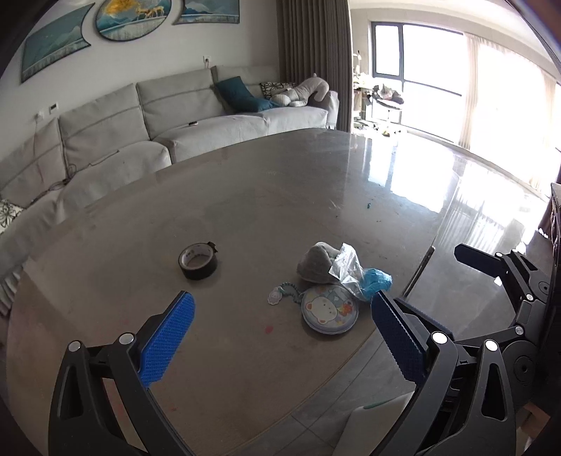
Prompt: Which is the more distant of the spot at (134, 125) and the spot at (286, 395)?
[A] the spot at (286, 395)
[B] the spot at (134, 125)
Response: B

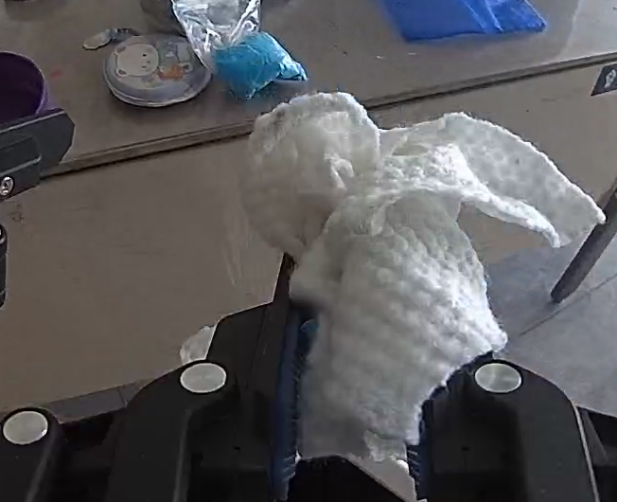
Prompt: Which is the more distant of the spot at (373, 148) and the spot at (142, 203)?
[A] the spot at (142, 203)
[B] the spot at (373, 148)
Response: A

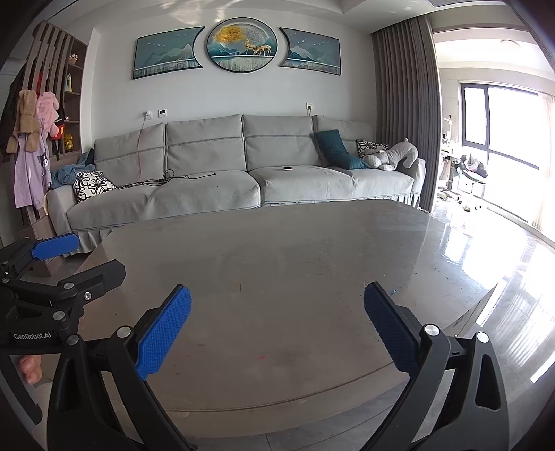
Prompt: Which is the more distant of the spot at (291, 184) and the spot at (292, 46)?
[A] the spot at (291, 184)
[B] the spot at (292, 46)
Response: B

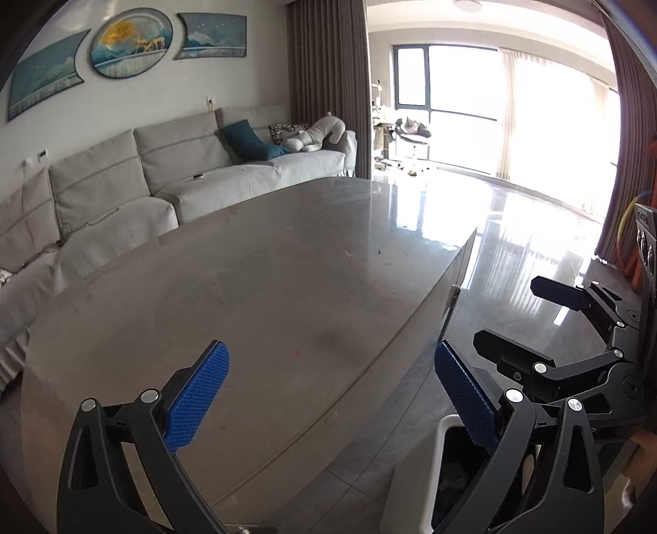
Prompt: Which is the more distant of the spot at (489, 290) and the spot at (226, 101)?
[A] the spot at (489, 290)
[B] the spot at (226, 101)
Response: B

